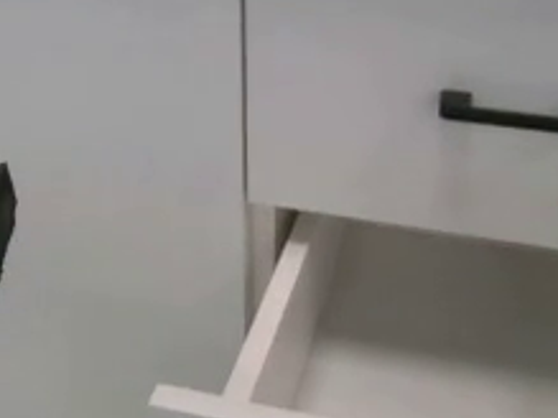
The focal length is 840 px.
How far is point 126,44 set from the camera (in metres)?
0.589

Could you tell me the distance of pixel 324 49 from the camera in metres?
0.555

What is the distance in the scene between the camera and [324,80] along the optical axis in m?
0.567

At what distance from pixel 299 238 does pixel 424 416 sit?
0.611 ft

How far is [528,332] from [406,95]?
1.017ft

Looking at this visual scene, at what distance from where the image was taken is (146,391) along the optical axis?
776 mm

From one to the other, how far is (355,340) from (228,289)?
140 mm

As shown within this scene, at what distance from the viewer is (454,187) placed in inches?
23.01

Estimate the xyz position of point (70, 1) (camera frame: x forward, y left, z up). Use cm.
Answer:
(58.2, 14.4, 14.2)

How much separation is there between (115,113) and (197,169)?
73 mm

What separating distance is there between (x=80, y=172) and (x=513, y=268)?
430 mm

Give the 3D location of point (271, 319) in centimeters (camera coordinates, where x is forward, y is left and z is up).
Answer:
(58.8, 0.5, -8.0)

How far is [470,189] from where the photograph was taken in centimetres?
58.3

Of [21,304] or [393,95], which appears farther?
[21,304]

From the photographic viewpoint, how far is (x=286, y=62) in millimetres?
567

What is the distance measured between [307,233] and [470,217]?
13.0 centimetres

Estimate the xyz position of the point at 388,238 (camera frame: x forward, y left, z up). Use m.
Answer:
(0.851, -0.113, -0.032)

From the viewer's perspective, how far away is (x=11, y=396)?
2.723 feet

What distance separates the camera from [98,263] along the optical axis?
705 millimetres

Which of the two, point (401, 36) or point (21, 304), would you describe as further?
point (21, 304)
